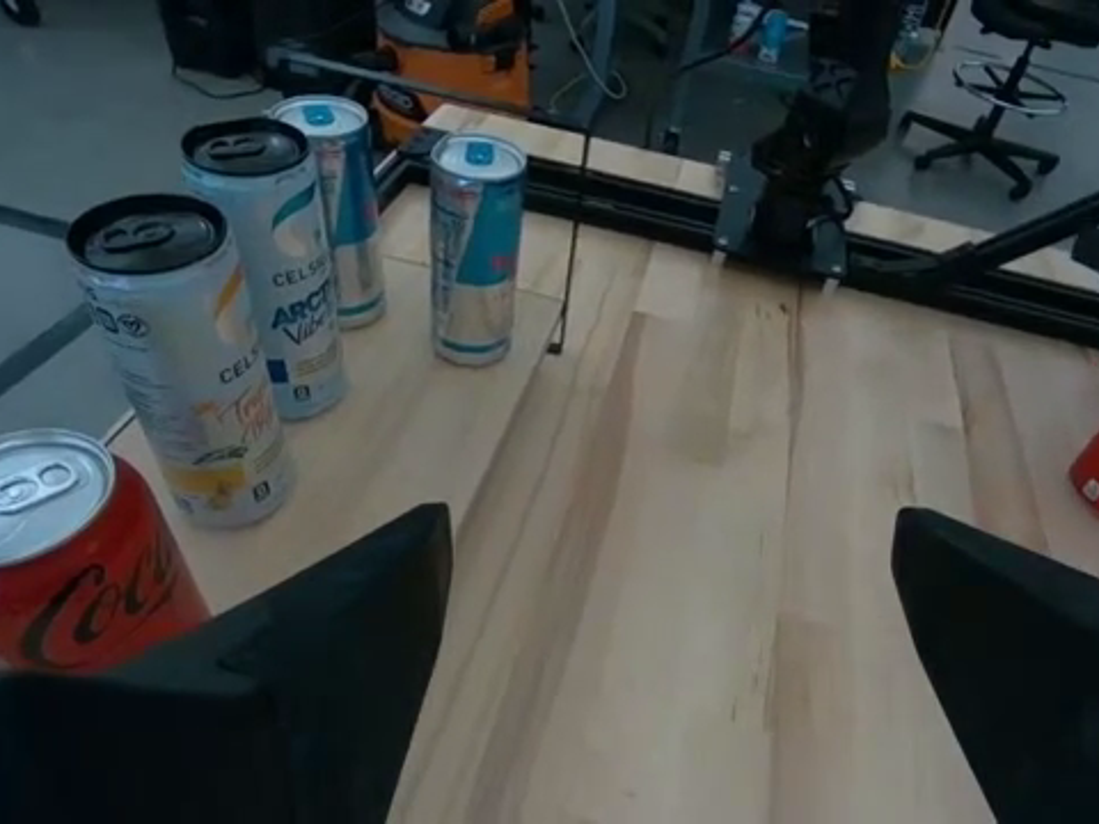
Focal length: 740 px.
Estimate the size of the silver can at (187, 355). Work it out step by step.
Actual span ≈ 15.7 cm
Opposite edges: (135, 198), (244, 524)
Span in the image = √((244 − 135)² + (524 − 198)²) = 344 px
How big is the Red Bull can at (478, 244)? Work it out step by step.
Actual span ≈ 13.9 cm
Opposite edges: (478, 136), (478, 365)
Span in the image = 365 − 136 = 229 px
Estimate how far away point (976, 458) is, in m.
0.562
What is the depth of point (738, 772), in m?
0.370
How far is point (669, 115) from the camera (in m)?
2.996
